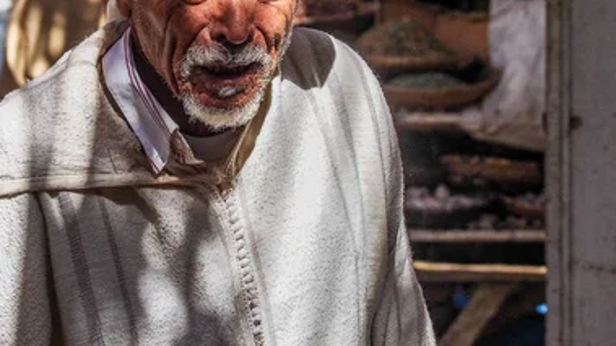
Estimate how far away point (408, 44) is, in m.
5.867
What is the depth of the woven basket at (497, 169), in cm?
566.4
